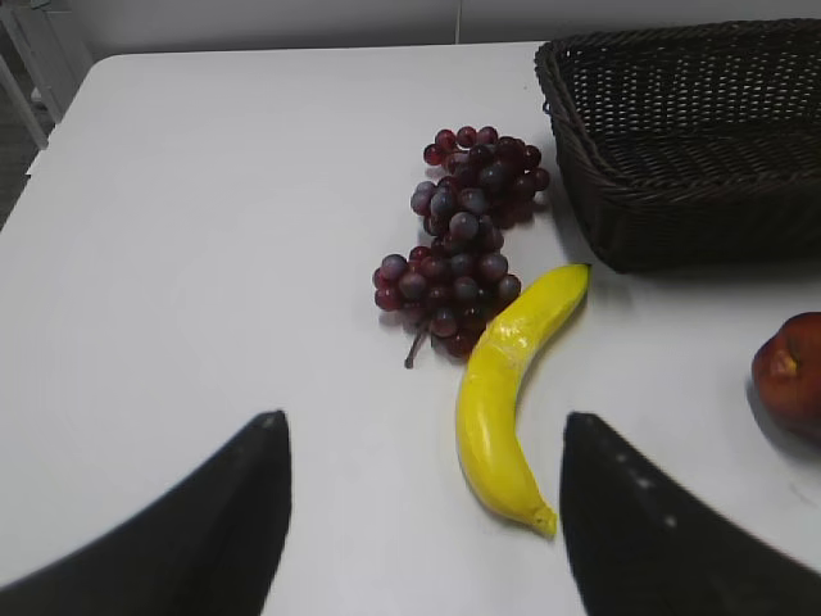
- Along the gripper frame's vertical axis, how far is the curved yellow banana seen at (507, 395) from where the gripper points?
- Move the gripper 4.2 inches down.
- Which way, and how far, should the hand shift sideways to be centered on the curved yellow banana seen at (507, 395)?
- About 1.9 inches to the right, I think.
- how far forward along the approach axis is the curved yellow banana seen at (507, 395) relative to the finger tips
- Looks like 8.2 inches.
